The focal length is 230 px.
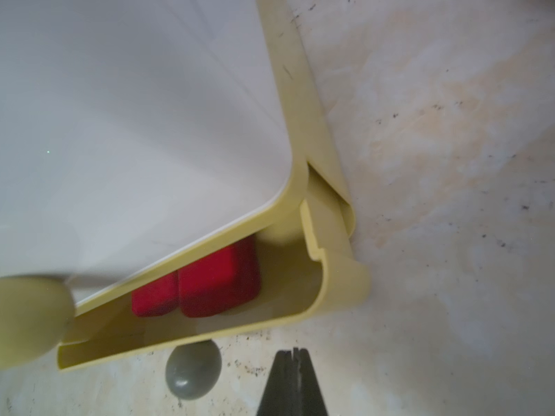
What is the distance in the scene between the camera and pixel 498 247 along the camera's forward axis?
0.09 meters

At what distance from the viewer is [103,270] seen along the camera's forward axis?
0.10m

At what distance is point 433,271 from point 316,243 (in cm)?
6.9

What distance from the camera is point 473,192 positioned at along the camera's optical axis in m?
0.10

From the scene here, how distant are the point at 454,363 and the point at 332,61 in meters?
0.18

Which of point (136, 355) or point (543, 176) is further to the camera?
point (136, 355)

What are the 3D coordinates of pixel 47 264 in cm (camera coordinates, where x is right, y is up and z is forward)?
(-7.8, -1.8, 8.4)

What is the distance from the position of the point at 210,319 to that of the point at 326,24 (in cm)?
22.0

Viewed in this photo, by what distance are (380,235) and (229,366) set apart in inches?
4.98

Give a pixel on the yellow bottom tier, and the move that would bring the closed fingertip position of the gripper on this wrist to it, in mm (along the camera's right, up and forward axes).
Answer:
[337,285], offset (14, 31, -15)

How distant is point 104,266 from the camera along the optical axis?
0.300 feet

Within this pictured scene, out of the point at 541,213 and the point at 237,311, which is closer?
the point at 541,213

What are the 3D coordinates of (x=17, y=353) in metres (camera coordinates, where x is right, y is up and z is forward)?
(-0.081, -0.043, 0.076)

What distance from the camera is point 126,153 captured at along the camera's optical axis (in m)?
0.05

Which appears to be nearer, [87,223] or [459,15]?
[87,223]

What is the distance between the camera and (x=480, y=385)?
0.09 meters

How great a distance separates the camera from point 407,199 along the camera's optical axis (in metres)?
0.12

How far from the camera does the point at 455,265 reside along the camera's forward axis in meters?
0.10
